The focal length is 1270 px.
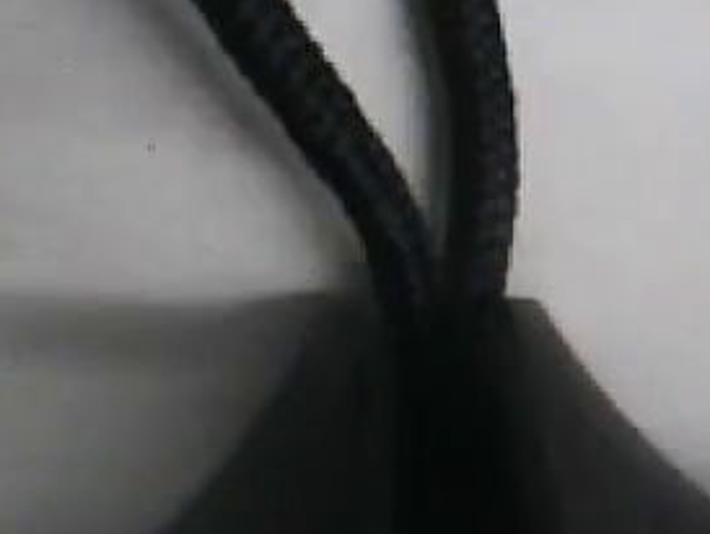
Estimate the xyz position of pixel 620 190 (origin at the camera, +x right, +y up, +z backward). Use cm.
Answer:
(2.7, 0.8, -12.8)

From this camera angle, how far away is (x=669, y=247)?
131 millimetres

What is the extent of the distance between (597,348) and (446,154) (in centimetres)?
2.6

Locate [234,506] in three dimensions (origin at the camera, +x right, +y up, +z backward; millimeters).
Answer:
(-8, -15, -84)

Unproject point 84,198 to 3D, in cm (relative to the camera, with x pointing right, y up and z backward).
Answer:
(-2.4, 0.6, -11.6)

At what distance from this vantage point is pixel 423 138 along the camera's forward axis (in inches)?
4.80

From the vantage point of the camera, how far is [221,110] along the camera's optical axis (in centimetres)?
11.7

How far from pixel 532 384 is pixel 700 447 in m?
0.05

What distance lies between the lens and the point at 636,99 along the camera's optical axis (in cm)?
12.7

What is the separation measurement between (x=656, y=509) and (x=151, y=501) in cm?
5.7

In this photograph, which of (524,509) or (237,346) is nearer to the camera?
(524,509)

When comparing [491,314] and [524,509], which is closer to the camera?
[524,509]

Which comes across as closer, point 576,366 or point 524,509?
point 524,509

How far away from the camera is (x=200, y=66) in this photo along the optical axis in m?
0.12

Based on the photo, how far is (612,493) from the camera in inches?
3.24

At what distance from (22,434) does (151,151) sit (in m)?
0.03

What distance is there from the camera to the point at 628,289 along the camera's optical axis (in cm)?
13.1

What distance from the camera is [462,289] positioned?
119 mm

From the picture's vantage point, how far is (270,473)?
0.289 feet

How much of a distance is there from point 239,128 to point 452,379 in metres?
0.03
